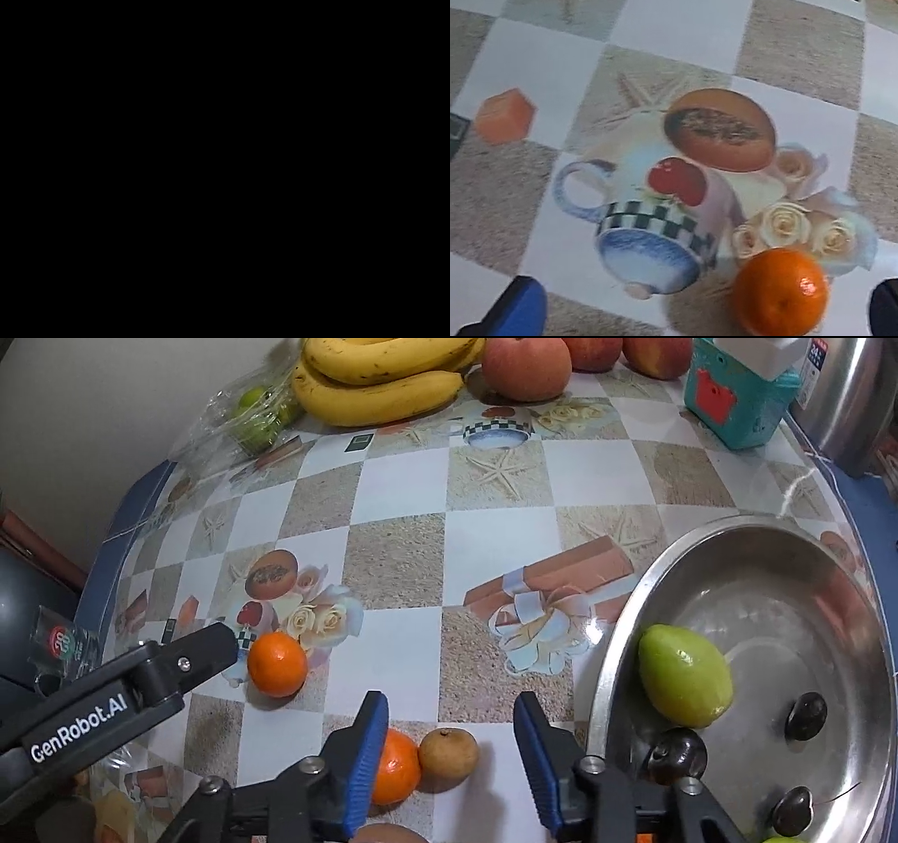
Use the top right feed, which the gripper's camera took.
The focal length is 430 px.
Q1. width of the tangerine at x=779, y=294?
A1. It's about 0.038 m across.

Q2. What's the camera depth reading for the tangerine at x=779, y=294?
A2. Somewhere near 0.148 m.

